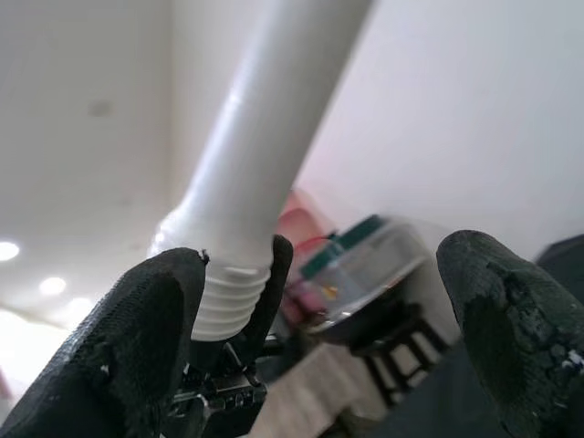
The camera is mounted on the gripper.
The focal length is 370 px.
Would you say the spot at [175, 268] sits under 13 centimetres away from the camera? True or false?
true
Let me check the distance from the spot at [521, 300] to the spot at [424, 120]. No need to be exact. Write numbers in words.
eighty-six centimetres
Which is farther from the spot the photo was taken from, the spot at [424, 120] or the spot at [521, 300]?
the spot at [424, 120]
